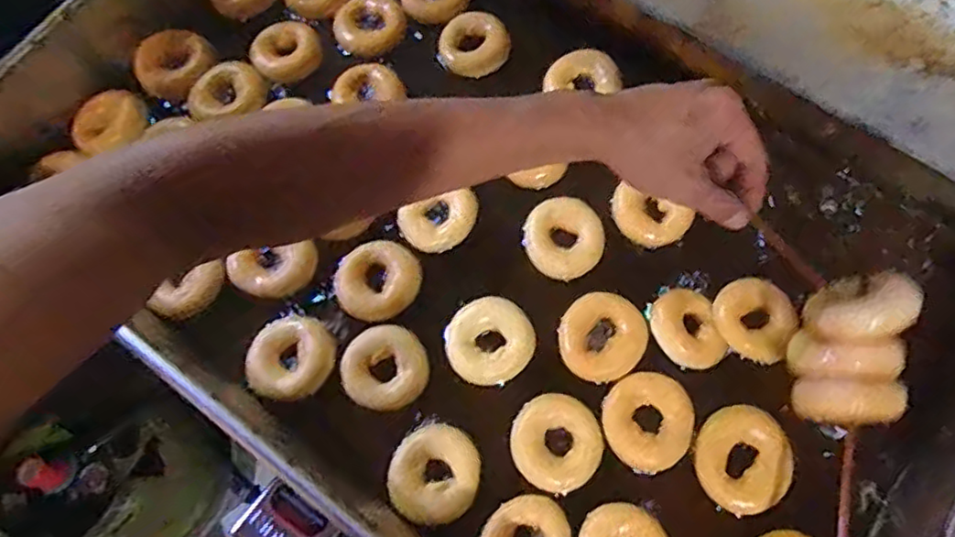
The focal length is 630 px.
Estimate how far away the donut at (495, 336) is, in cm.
54.8
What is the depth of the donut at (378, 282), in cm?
57.4
